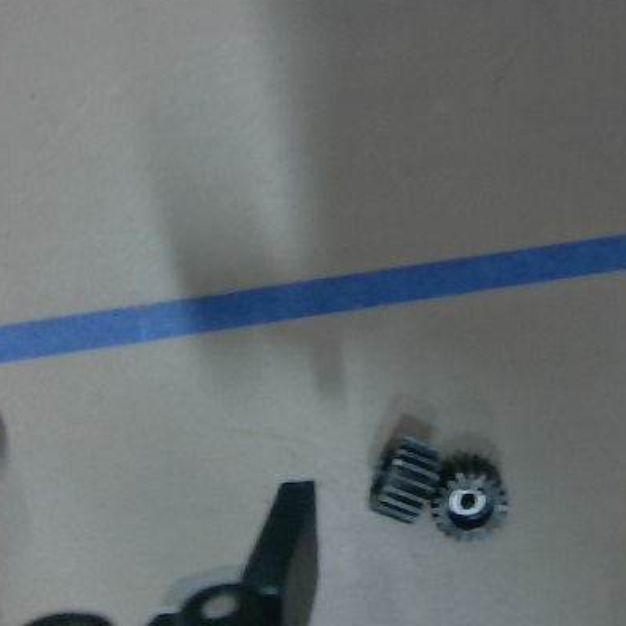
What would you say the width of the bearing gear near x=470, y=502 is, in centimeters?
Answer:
2.0 cm
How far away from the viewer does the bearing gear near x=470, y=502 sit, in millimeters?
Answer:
It's roughly 207 mm from the lens.
